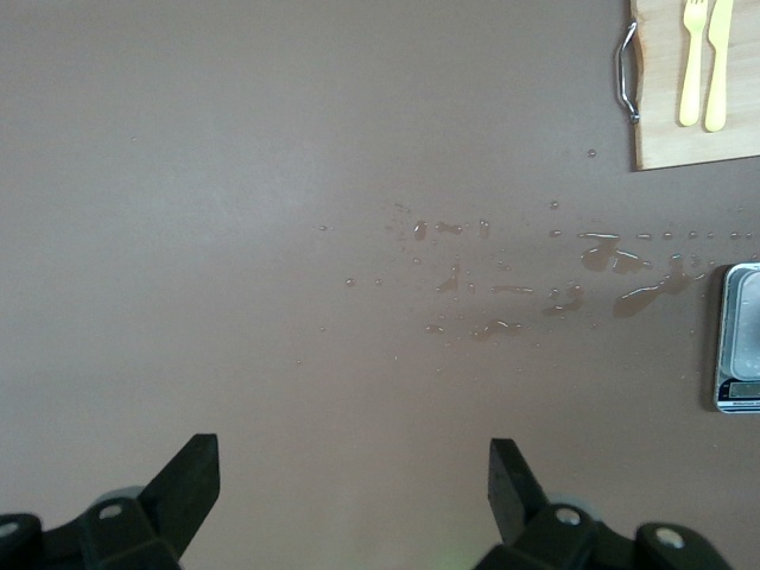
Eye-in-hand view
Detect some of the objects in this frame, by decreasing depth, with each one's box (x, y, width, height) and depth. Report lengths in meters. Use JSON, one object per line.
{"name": "water spill", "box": [470, 319, 52, 23], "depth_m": 0.620}
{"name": "water spill", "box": [437, 264, 23, 28], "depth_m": 0.611}
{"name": "water spill", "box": [542, 285, 42, 33], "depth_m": 0.610}
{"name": "water spill", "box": [613, 255, 91, 63], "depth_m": 0.605}
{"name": "water spill", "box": [578, 233, 73, 41], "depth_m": 0.602}
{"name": "water spill", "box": [413, 220, 15, 21], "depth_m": 0.599}
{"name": "yellow knife", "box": [705, 0, 29, 132], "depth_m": 0.543}
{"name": "wooden cutting board", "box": [632, 0, 128, 170], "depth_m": 0.540}
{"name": "yellow fork", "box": [679, 0, 29, 126], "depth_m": 0.533}

